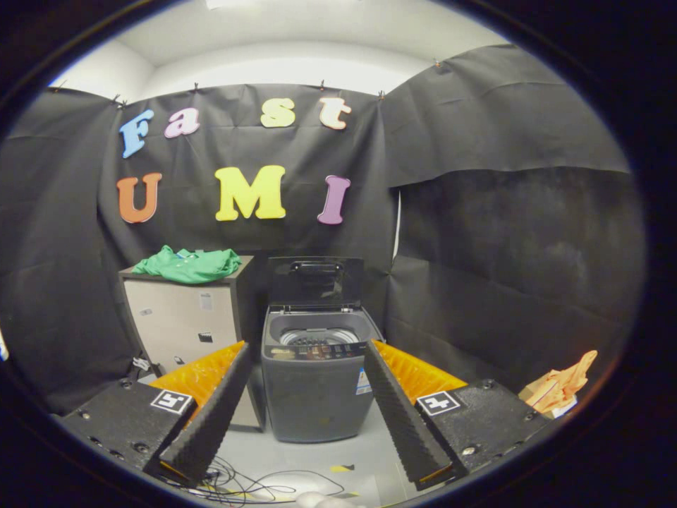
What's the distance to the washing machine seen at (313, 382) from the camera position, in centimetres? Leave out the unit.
55.1
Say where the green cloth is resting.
The green cloth is lying on top of the cabinet.
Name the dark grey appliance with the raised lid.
A top-loading washing machine
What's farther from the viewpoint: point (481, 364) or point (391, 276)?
point (391, 276)
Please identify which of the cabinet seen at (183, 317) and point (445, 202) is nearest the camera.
cabinet seen at (183, 317)
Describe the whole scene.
A two-jawed gripper with orange and black fingers reaches into a room lined with black fabric, where colourful letters spell "Fast UMI". A cabinet with a green garment on it stands beside a dark top-loading washing machine with its lid open. Black cables lie on the pale floor, and an orange item sits off to the right.
